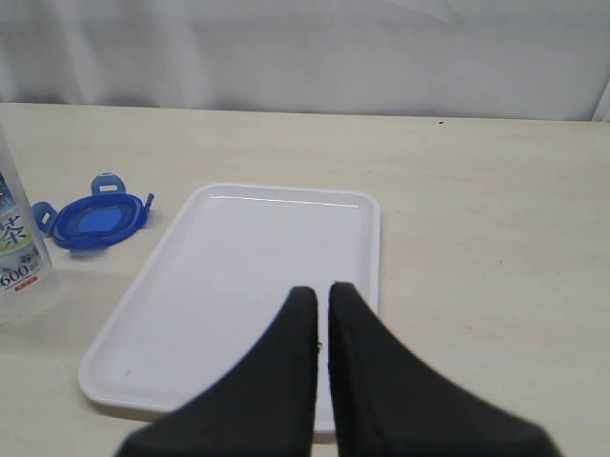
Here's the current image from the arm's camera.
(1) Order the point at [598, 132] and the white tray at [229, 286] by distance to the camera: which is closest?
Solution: the white tray at [229, 286]
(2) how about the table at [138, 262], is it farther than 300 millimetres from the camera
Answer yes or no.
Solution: yes
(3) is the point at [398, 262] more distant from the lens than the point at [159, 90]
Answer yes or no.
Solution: no
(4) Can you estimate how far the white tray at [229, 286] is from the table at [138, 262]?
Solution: about 95 millimetres
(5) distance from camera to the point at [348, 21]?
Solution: about 638 millimetres
